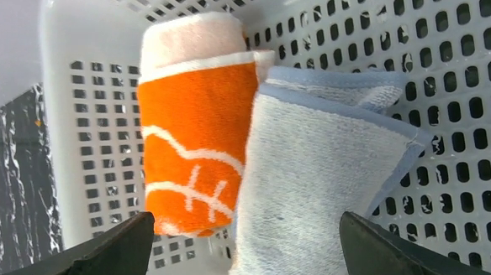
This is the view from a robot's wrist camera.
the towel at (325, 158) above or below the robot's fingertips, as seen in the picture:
Above
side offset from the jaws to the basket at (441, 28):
Right: 10 centimeters
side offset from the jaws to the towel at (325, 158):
Right: 4 centimeters
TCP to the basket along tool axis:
9 centimeters
